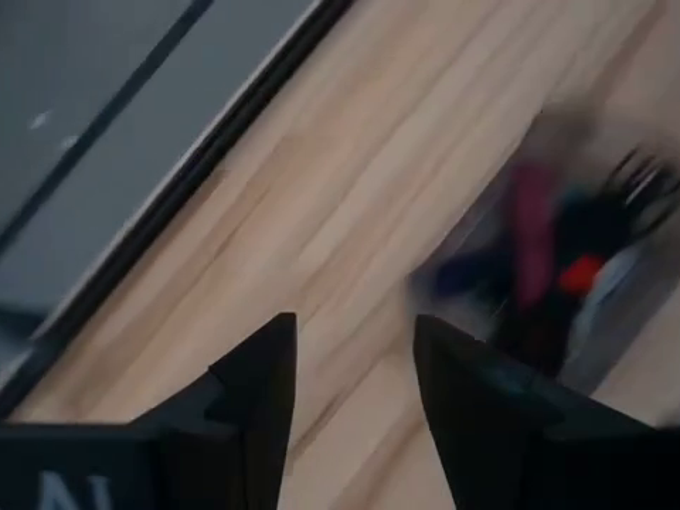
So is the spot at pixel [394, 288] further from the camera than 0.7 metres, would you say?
No
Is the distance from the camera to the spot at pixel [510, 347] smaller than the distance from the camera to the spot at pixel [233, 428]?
No
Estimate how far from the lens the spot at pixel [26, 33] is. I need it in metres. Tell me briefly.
Roughly 1.779 metres.
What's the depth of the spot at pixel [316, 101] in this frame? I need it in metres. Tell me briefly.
Depth: 0.474 metres.
